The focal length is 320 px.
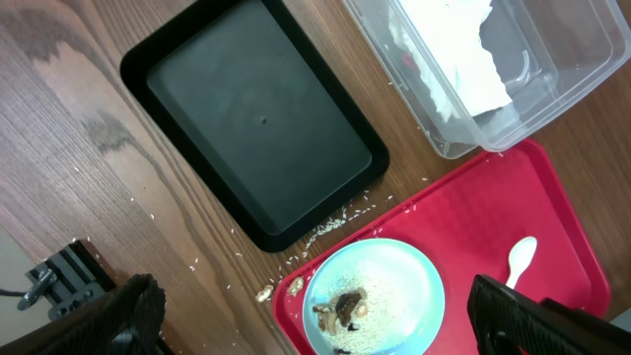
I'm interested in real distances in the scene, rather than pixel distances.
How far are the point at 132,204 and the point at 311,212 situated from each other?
21.8 centimetres

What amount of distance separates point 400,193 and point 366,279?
4.77 inches

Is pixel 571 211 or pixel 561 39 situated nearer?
pixel 561 39

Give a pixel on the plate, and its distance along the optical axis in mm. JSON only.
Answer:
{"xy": [395, 281], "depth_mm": 424}

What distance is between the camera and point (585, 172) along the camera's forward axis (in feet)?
1.446

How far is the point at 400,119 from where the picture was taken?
0.407 metres

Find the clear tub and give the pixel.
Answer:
[537,116]

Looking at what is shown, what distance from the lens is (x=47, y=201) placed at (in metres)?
0.376

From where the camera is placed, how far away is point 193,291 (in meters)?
0.405

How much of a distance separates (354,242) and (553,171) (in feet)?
0.915

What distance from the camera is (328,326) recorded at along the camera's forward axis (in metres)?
0.418

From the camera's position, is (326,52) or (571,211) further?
(571,211)

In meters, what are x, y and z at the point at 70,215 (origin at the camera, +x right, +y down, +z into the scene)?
(-0.295, 0.045, 0.380)

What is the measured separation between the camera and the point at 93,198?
381 mm

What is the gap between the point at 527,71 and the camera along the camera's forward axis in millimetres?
410

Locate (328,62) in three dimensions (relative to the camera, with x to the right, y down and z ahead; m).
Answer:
(0.016, -0.141, 0.391)

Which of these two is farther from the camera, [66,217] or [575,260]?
[575,260]

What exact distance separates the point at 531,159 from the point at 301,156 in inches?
12.24

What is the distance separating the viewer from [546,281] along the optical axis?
450 millimetres
